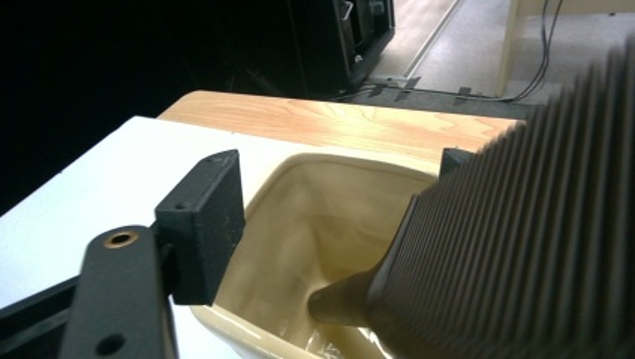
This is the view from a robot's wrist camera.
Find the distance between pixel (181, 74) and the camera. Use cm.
121.9 cm
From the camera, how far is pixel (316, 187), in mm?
160 mm
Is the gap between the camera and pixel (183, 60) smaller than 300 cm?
Yes
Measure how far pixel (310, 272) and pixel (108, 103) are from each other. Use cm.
107.3 cm
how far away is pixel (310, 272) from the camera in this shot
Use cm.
19.5 cm
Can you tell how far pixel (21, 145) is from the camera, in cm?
83.2 cm
